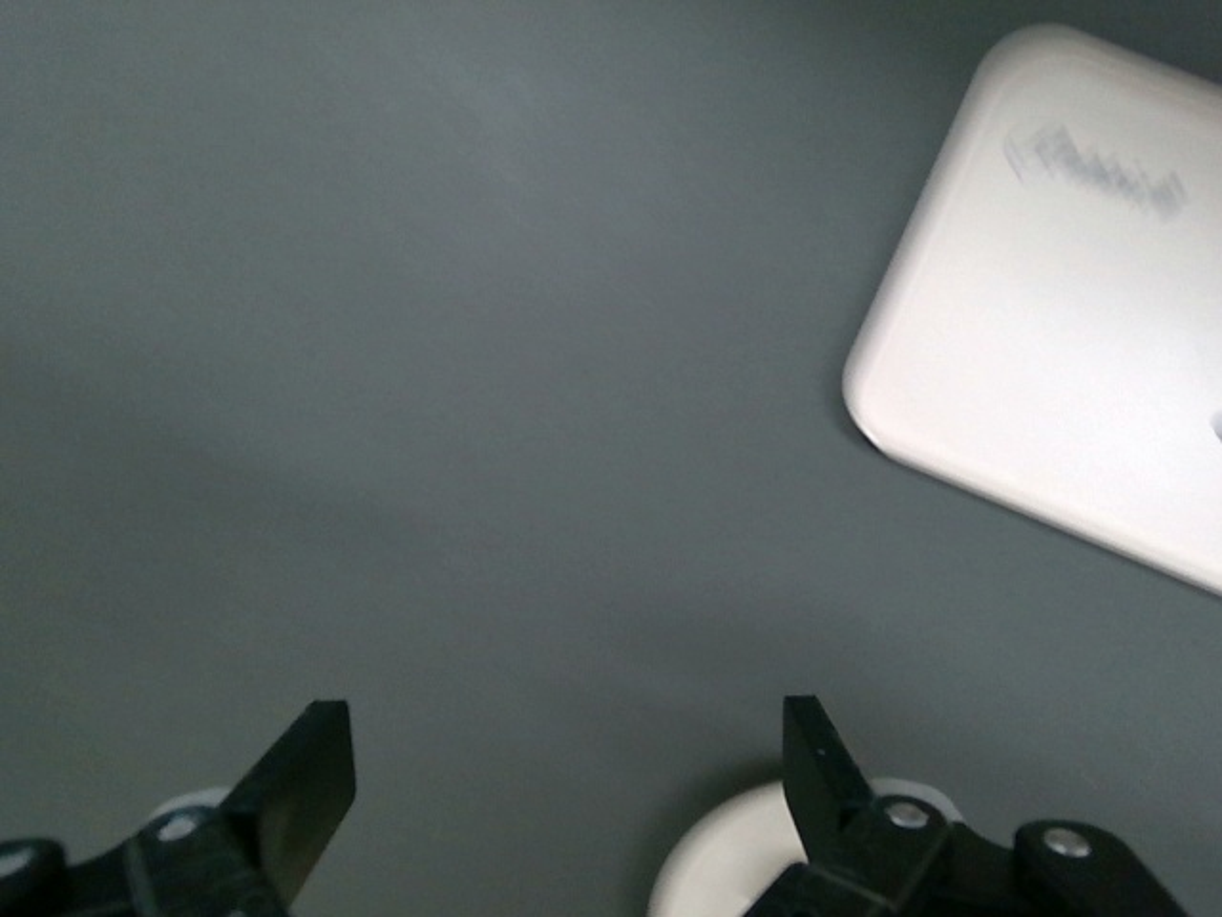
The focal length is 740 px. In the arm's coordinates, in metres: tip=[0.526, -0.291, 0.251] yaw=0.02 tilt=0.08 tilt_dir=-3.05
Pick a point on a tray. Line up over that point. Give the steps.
Tray: pixel (1072, 325)
Where the gripper would land: (635, 533)
Gap right in the picture ≈ 0.229 m
Gap up in the picture ≈ 0.109 m
Picture right, in the arm's axes = (cos(yaw), sin(yaw)) = (cos(0.02), sin(0.02)) = (1.000, 0.020)
Picture up, in the arm's axes = (-sin(yaw), cos(yaw)) = (-0.020, 1.000)
Move = gap right × picture right + gap up × picture up = 0.229 × (1.000, 0.020) + 0.109 × (-0.020, 1.000) = (0.227, 0.114) m
Target = tip + move = (0.526, -0.291) + (0.227, 0.114) = (0.753, -0.177) m
Distance to move = √(0.227² + 0.114²) = 0.254 m
Already lined up (within 0.02 m)? 0.254 ≥ 0.02, so no
